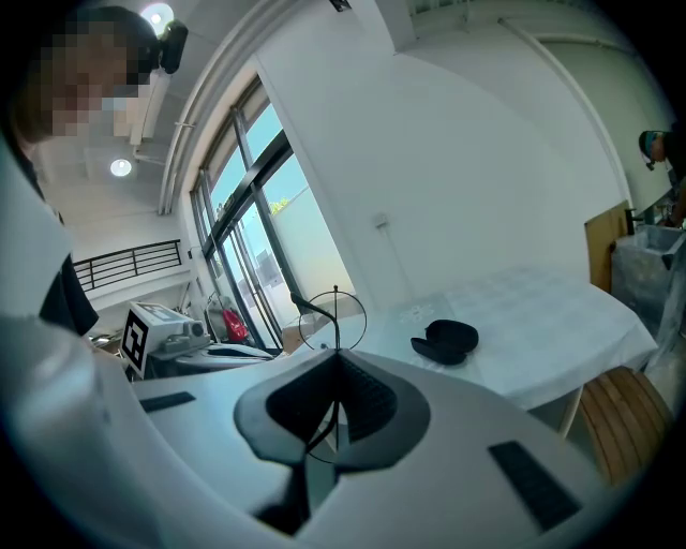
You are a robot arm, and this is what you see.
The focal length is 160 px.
Distance between point column 237, row 292 and point column 210, row 210 please
Use m. Return JSON.

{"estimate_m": 1.80}

farther from camera: point column 376, row 243 than point column 437, row 194? Return JSON.

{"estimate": true}

I'd like the distance from the camera to point column 279, row 165. Use m. Return JSON.

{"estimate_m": 1.67}

Tell me the distance from the viewpoint to point column 273, row 216. Use m. Return JSON.

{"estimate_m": 1.87}

which is nearer, point column 281, row 278 or point column 210, row 210
Return JSON.

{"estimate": "point column 281, row 278"}

